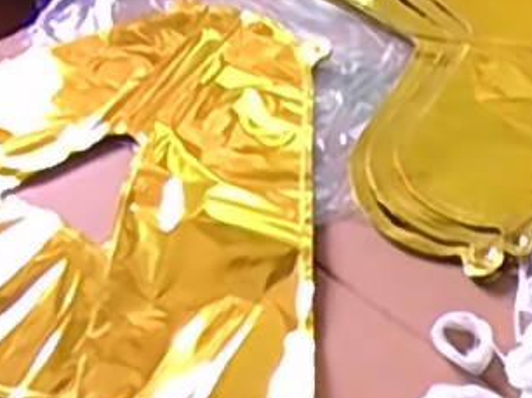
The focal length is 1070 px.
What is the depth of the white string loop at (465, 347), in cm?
48.6
